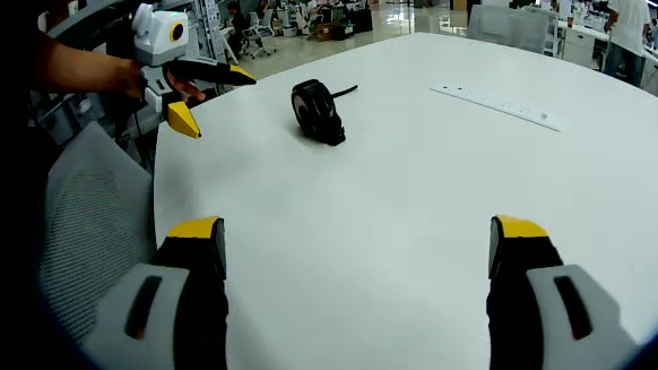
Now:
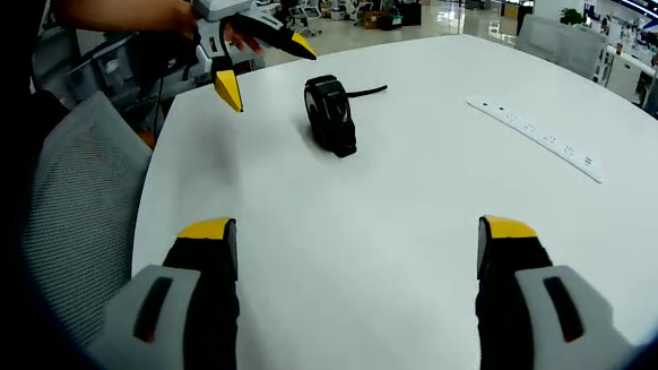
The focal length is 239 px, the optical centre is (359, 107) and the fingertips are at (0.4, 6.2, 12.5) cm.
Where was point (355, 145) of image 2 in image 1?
[343, 134]
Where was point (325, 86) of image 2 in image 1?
[311, 88]
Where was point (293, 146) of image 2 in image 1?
[286, 144]
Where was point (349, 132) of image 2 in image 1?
[337, 125]
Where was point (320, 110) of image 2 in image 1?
[310, 109]
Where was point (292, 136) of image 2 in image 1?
[284, 136]
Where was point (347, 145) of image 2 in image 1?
[338, 134]
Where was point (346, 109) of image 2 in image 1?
[332, 105]
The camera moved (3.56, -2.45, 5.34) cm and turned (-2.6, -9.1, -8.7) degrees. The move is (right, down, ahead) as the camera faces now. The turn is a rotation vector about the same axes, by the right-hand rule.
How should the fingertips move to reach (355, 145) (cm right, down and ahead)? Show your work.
Same point in image 1: (343, 134)
Lens distortion: small
Corrected for the turn = (343, 134) rotated by (2.6, 9.1, 8.7) degrees = (378, 123)
Parallax in x = 378 - 355 = 23 px
Pixels from centre = 378 - 359 = 19 px
Depth = (focal length × move right - pixels from centre × move ahead) / parallax = (239 × 3.56 - 19 × 5.34) / 23 = (850.84 - 101.46) / 23 = 749.38 / 23 = 32.6 cm
Right of the camera = (x - centre x) × depth / focal length = (355 - 359) × 32.6 / 239 = -0.5 cm
Down from the camera = (y - centre y) × depth / focal length = (145 - 107) × 32.6 / 239 = 5.2 cm
From the fingertips = (right, down, depth) - fingertips = (-0.5, 5.2, 32.6) - (0.4, 6.2, 12.5) = (-0.9, -1.0, 20.1) cm
Between the fingers? no
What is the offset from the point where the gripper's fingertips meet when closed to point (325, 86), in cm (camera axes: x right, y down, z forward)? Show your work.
Same point in image 1: (311, 88)
Lens distortion: small
Corrected for the turn = (311, 88) rotated by (2.6, 9.1, 8.7) degrees = (353, 73)
Parallax in x = 353 - 325 = 28 px
Pixels from centre = 353 - 359 = -6 px
Depth = (focal length × move right - pixels from centre × move ahead) / parallax = (239 × 3.56 - (-6) × 5.34) / 28 = (850.84 - (-32.04)) / 28 = 882.88 / 28 = 31.5 cm
Right of the camera = (x - centre x) × depth / focal length = (325 - 359) × 31.5 / 239 = -4.5 cm
Down from the camera = (y - centre y) × depth / focal length = (86 - 107) × 31.5 / 239 = -2.8 cm
From the fingertips = (right, down, depth) - fingertips = (-4.5, -2.8, 31.5) - (0.4, 6.2, 12.5) = (-4.9, -9.0, 19.0) cm
Between the fingers? no
